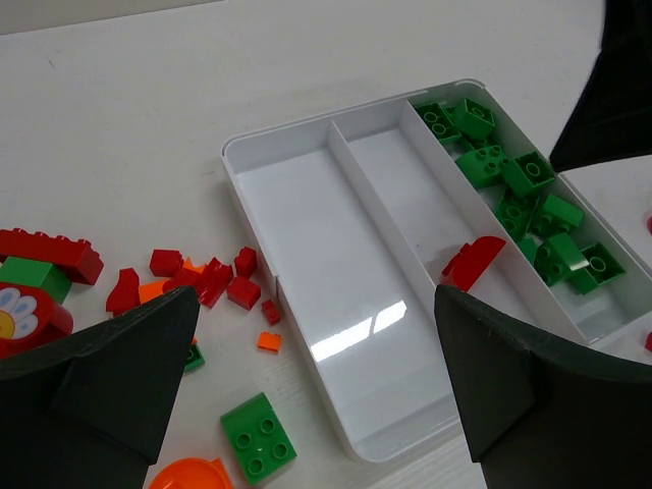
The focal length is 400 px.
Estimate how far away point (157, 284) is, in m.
0.29
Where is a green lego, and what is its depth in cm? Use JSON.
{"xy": [252, 427], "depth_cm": 24.5}
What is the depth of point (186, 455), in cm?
24.9
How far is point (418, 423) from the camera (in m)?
0.27
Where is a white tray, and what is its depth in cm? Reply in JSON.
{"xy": [357, 206], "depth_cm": 35.4}
